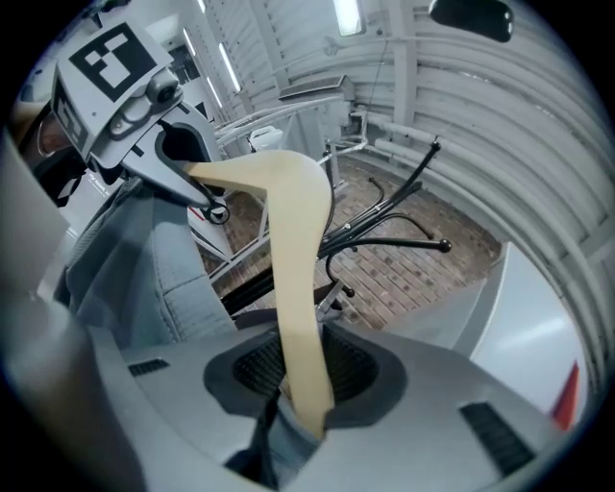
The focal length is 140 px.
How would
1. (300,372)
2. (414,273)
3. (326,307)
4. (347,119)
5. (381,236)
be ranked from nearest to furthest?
(300,372), (326,307), (414,273), (381,236), (347,119)

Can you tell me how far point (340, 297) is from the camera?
714mm

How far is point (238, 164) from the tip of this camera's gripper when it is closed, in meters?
0.133

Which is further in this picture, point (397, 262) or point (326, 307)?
point (397, 262)

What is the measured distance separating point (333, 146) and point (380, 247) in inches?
26.64

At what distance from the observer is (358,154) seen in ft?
4.693

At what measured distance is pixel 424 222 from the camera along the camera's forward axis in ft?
2.742

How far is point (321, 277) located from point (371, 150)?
122.3 cm

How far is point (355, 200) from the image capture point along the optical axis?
1064 mm

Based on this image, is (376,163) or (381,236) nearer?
(381,236)

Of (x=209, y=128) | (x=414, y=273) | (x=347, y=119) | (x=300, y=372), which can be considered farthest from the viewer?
(x=347, y=119)

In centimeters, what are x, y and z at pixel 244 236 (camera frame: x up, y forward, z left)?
(7.1, 109.8, 50.8)

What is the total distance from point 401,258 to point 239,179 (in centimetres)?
88.1

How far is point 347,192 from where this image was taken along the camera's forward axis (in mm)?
1128

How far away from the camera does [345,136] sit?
134.7cm

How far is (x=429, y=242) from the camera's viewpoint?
19.1cm

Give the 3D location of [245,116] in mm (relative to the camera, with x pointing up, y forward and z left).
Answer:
(1244, 1057, 605)

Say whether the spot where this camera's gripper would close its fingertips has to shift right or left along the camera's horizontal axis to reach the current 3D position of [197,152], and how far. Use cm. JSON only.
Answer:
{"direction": "left", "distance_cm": 10.8}

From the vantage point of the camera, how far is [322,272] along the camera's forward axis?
2.659 feet

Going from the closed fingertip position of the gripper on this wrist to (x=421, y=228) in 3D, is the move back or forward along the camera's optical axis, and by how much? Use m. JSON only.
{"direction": "forward", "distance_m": 0.269}

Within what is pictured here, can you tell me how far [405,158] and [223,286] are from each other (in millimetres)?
1664

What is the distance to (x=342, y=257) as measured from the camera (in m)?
0.834

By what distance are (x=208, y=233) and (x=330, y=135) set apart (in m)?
1.671

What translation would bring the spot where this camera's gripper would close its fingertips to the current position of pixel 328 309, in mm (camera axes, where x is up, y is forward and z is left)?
(-80, 179, -48)

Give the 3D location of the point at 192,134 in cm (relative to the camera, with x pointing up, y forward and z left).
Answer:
(10.8, 9.6, 11.1)

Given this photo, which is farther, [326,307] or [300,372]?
[326,307]

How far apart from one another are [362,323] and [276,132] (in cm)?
116.5
